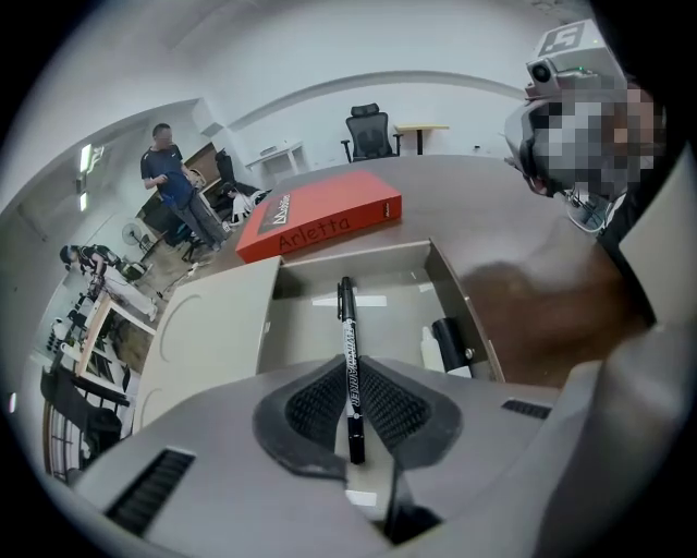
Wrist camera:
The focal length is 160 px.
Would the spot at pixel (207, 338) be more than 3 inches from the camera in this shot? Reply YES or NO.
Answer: YES
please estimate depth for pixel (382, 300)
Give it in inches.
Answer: 5.9
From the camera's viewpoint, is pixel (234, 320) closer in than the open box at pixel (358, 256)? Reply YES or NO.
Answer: YES
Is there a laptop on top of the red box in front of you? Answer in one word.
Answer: No
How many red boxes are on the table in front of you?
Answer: Just one
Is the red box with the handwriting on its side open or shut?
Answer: Shut
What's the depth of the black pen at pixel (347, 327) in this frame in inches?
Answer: 5.2
